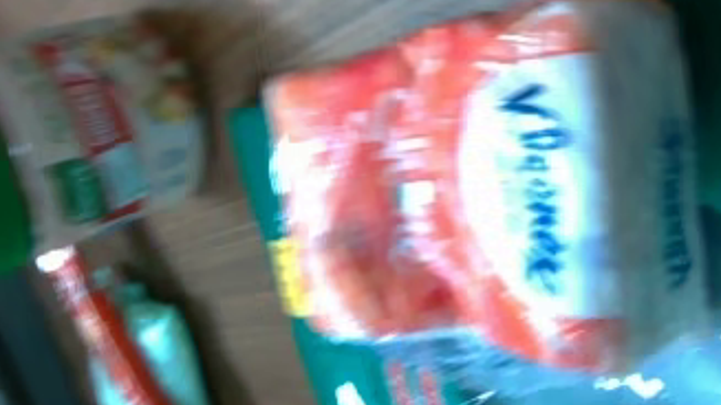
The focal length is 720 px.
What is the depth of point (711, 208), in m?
0.116
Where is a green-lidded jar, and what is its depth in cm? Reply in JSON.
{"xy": [27, 135], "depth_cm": 19.9}
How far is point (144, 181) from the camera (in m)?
0.224
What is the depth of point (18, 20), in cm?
32.9
